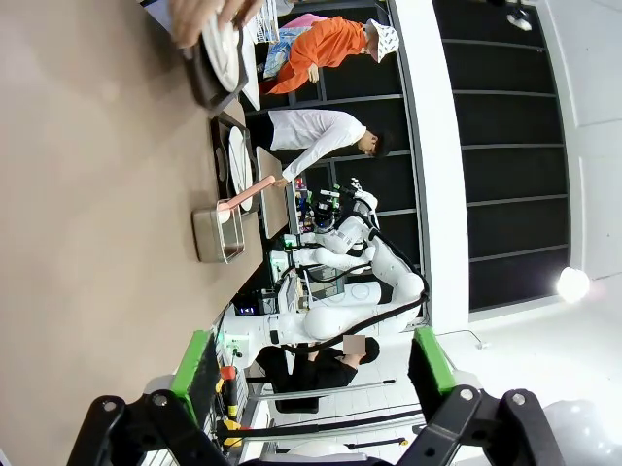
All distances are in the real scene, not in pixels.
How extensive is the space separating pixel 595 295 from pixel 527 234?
159.3 cm

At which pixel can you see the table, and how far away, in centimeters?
[79,194], 32.1 centimeters

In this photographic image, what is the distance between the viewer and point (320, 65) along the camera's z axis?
1.92 metres

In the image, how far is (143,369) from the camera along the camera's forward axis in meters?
0.40

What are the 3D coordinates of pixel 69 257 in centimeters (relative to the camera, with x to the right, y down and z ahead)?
(-24.0, 1.9, 29.7)

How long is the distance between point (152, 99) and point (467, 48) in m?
5.30

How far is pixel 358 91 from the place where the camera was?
14.921 ft

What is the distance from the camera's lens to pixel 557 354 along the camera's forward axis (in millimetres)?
3630

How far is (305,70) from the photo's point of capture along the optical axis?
1.84 meters

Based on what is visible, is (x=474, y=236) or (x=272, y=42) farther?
(x=474, y=236)

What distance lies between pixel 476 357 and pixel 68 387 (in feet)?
15.77

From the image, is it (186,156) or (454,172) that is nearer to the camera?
(186,156)

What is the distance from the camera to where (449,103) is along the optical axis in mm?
4436

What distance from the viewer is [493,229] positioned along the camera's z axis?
484.0 centimetres

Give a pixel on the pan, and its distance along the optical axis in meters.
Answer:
[219,234], 0.641 meters

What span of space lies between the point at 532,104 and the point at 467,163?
1.58 m

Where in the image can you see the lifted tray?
(206, 82)

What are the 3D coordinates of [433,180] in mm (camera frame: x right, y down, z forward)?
(1735, -813, 4674)

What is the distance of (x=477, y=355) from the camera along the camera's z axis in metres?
4.16
